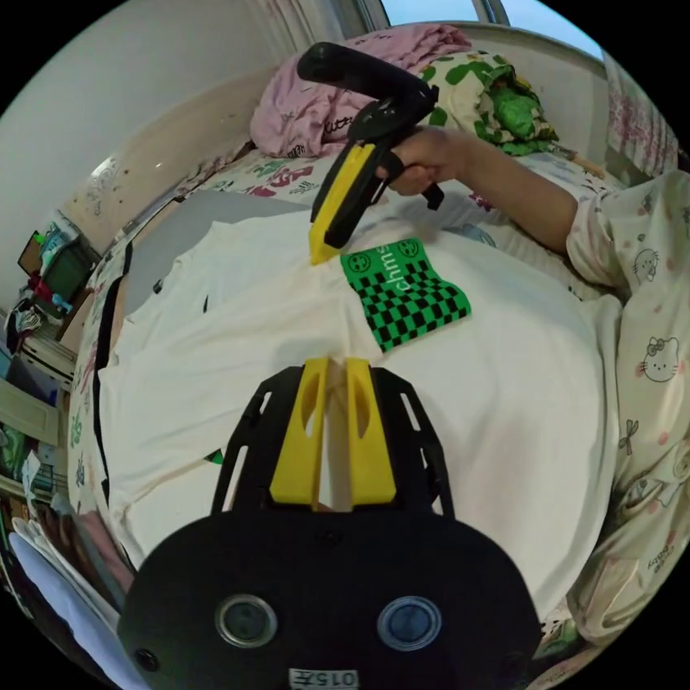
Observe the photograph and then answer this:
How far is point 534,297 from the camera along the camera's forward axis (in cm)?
27.9

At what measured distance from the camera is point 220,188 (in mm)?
1130

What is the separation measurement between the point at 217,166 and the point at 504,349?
2432 mm

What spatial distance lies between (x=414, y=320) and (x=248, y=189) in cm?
110.8

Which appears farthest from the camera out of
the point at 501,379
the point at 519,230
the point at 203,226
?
the point at 203,226

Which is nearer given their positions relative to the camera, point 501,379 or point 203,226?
point 501,379

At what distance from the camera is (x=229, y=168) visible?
4.709 feet

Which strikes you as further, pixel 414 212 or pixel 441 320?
pixel 414 212

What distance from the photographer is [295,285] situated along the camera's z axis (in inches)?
13.81

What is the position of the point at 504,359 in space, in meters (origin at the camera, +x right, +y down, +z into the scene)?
(0.199, 0.016, 0.245)

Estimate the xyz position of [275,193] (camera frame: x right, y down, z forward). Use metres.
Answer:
(-0.266, -0.594, 0.760)

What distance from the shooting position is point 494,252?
338mm

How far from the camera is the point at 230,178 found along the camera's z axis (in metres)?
1.199

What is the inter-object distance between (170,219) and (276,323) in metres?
1.625

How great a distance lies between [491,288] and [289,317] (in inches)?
11.93

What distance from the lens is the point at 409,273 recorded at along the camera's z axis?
295 mm

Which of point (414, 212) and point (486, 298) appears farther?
point (414, 212)

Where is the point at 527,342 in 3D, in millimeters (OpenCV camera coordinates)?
(242, -5, 249)

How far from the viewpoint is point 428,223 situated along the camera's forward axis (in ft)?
1.411

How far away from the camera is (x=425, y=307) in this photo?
10.52 inches

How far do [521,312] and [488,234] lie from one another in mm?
221

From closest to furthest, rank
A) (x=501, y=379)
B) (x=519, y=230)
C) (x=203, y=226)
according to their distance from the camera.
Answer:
(x=501, y=379)
(x=519, y=230)
(x=203, y=226)

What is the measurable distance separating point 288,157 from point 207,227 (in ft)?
2.403
